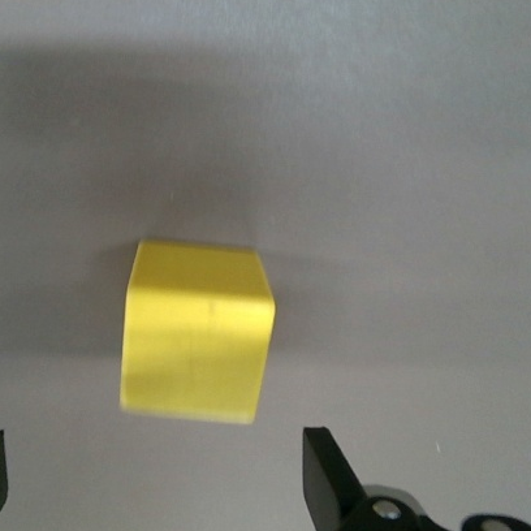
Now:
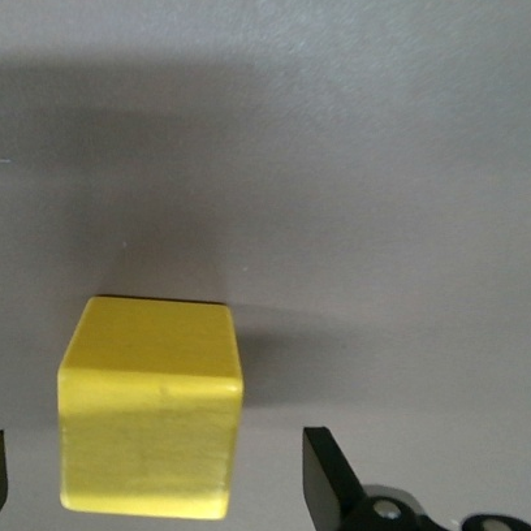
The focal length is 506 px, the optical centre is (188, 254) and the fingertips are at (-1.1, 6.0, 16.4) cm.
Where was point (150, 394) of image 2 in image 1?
[201, 308]
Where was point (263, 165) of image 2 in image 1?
[292, 132]
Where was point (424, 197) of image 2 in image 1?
[428, 165]
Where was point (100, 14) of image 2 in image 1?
[164, 0]
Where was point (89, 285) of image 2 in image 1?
[137, 231]
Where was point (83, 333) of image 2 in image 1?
[142, 263]
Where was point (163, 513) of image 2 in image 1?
[203, 416]
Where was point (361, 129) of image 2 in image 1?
[375, 104]
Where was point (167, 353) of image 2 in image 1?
[213, 280]
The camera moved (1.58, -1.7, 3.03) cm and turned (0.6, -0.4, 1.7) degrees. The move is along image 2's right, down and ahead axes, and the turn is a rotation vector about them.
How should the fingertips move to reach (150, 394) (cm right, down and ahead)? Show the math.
Match in image 1: (201, 308)
Lens distortion: small
With the camera's turn undone = (201, 308) rotated by (-0.6, 0.4, -1.7) degrees = (206, 313)
Parallax in y = 313 - 394 = -81 px
Pixels from centre = 313 - 254 = 59 px
Depth = (focal length * move down - pixels from centre * move ahead) / parallax = (506 * (-1.7) - 59 * 3.03) / (-81) = (-860.2 - 178.77) / (-81) = -1038.97 / (-81) = 12.8 cm
Right of the camera = (x - centre x) * depth / focal length = (150 - 188) * 12.8 / 506 = -1.0 cm
Down from the camera = (y - centre y) * depth / focal length = (394 - 254) * 12.8 / 506 = 3.5 cm
Offset = (right, down, depth) - fingertips = (-1.0, 3.5, 12.8) - (-1.1, 6.0, 16.4) = (0.1, -2.5, -3.6) cm
Between the fingers? no
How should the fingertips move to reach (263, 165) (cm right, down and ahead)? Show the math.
Match in image 1: (292, 132)
Lens distortion: small
With the camera's turn undone = (292, 132) rotated by (-0.6, 0.4, -1.7) degrees = (292, 134)
Parallax in y = 134 - 165 = -31 px
Pixels from centre = 134 - 254 = -120 px
Depth = (focal length * move down - pixels from centre * move ahead) / parallax = (506 * (-1.7) - (-120) * 3.03) / (-31) = (-860.2 - (-363.6)) / (-31) = -496.6 / (-31) = 16.0 cm
Right of the camera = (x - centre x) * depth / focal length = (263 - 188) * 16.0 / 506 = 2.4 cm
Down from the camera = (y - centre y) * depth / focal length = (165 - 254) * 16.0 / 506 = -2.8 cm
Offset = (right, down, depth) - fingertips = (2.4, -2.8, 16.0) - (-1.1, 6.0, 16.4) = (3.5, -8.8, -0.4) cm
Between the fingers? no
